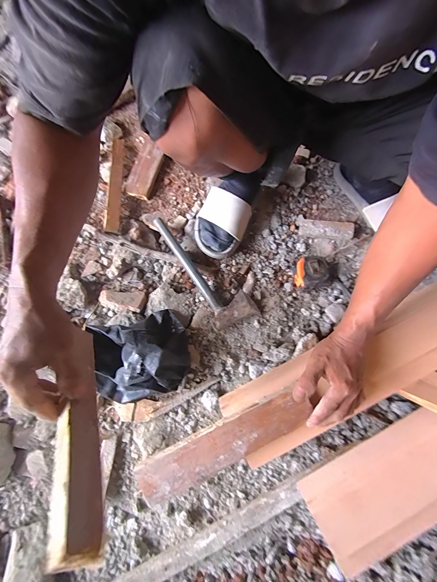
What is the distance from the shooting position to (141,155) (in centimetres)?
63.2

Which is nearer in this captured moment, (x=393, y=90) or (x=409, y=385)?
(x=393, y=90)

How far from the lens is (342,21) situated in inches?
7.23

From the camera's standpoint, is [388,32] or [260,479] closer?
[388,32]

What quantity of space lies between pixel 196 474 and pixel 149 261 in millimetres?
399

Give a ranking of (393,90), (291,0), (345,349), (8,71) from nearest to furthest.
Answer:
(291,0)
(393,90)
(345,349)
(8,71)

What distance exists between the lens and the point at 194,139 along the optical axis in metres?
0.248

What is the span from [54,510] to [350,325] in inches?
14.20

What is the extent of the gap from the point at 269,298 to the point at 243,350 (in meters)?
0.122

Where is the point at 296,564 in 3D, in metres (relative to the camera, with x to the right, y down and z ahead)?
(0.121, 0.424, 0.403)

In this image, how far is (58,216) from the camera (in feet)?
0.927

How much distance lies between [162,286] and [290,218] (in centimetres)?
33.8

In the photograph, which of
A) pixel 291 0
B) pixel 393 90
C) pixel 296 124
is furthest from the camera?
pixel 296 124

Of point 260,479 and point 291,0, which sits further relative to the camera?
point 260,479

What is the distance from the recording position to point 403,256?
29.2 cm

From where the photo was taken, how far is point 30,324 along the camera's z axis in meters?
0.249

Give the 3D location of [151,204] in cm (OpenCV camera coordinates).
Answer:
(-16.1, -20.8, 62.2)

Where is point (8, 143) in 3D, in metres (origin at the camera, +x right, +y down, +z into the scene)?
(-0.546, -0.384, 0.676)

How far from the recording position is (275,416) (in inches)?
14.87

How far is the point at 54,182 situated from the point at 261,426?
40.4 centimetres

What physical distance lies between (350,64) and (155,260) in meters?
0.450

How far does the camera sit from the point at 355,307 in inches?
13.77

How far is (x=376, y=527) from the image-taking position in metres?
0.329
